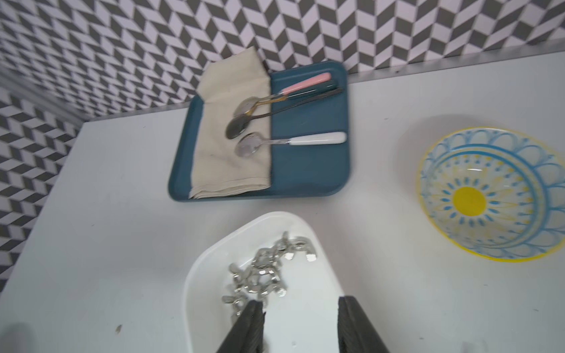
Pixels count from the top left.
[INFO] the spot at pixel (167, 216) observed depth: 36.2 cm.
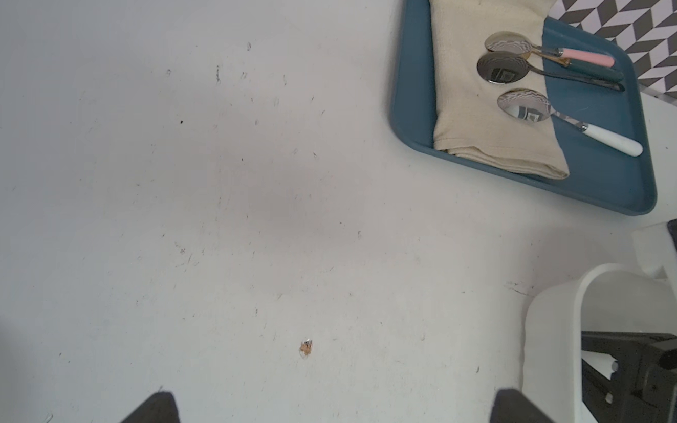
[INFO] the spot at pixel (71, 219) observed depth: 24.0 cm.
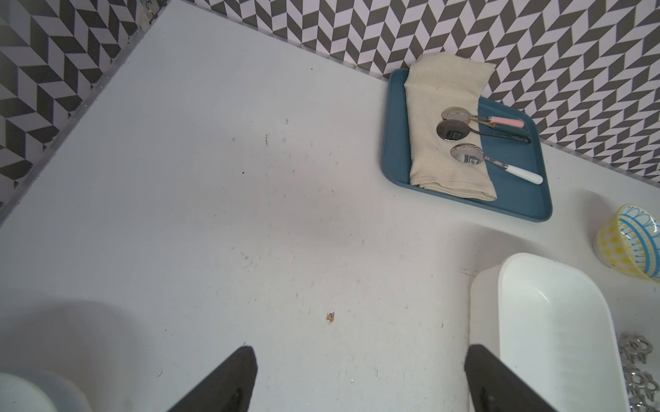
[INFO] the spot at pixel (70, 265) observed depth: 23.2 cm.
